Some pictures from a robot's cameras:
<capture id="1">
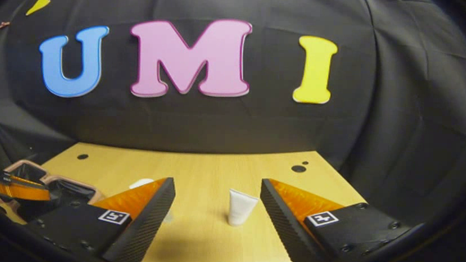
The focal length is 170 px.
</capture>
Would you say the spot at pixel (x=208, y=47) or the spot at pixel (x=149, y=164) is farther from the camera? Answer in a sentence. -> When the spot at pixel (x=208, y=47) and the spot at pixel (x=149, y=164) are compared by camera distance, the farther is the spot at pixel (x=149, y=164).
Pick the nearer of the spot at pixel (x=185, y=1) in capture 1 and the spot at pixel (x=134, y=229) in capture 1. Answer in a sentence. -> For the spot at pixel (x=185, y=1) in capture 1 versus the spot at pixel (x=134, y=229) in capture 1, closer to the camera is the spot at pixel (x=134, y=229) in capture 1.
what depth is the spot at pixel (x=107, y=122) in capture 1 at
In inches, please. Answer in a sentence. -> The spot at pixel (x=107, y=122) in capture 1 has a depth from the camera of 20.3 inches.
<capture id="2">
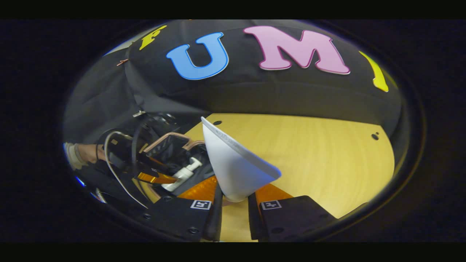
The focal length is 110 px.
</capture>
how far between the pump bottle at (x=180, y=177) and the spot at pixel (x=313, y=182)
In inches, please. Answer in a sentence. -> In the real scene, the pump bottle at (x=180, y=177) and the spot at pixel (x=313, y=182) are separated by 17.1 inches, point to point.
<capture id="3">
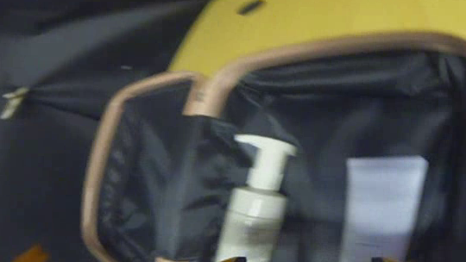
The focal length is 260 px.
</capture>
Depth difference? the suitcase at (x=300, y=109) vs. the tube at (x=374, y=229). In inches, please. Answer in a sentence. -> The camera's distance to the suitcase at (x=300, y=109) is greater than its distance to the tube at (x=374, y=229) by 3.6 inches.
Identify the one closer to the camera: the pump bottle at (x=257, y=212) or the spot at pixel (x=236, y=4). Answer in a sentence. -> The nearer to the camera, of the pump bottle at (x=257, y=212) and the spot at pixel (x=236, y=4), is the pump bottle at (x=257, y=212).
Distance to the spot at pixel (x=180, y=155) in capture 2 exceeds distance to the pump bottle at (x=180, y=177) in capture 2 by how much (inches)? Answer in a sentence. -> The spot at pixel (x=180, y=155) in capture 2 sits deeper in the scene than the pump bottle at (x=180, y=177) in capture 2, by 2.3 inches.
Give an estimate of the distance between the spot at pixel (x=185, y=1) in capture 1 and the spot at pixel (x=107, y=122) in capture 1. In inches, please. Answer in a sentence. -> A string stretched from the spot at pixel (x=185, y=1) in capture 1 to the spot at pixel (x=107, y=122) in capture 1 would measure 22.2 inches.
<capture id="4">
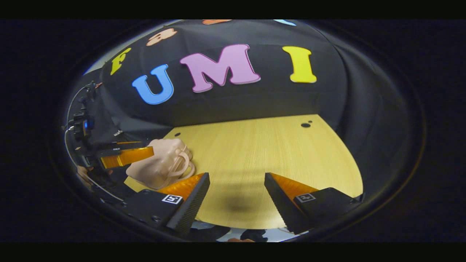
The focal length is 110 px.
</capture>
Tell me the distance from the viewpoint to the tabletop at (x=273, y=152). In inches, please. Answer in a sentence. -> Relative to the camera, the tabletop at (x=273, y=152) sits at a depth of 17.2 inches.
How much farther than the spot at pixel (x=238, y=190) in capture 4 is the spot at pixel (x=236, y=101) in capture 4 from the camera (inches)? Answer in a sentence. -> The depth gap between the spot at pixel (x=238, y=190) in capture 4 and the farther spot at pixel (x=236, y=101) in capture 4 is 10.7 inches.
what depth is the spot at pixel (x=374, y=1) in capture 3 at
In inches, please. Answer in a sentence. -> The spot at pixel (x=374, y=1) in capture 3 has a depth from the camera of 10.4 inches.
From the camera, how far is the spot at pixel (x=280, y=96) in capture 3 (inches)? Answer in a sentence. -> Relative to the camera, the spot at pixel (x=280, y=96) in capture 3 sits at a depth of 10.5 inches.
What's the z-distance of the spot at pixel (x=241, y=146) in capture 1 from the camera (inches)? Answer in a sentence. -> Looking through the camera, the spot at pixel (x=241, y=146) in capture 1 is about 25.4 inches away.
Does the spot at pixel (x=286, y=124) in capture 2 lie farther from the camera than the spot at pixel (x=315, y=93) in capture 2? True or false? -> True
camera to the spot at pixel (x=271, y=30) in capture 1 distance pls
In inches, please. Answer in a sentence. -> The distance between the lens and the spot at pixel (x=271, y=30) in capture 1 is 17.1 inches.
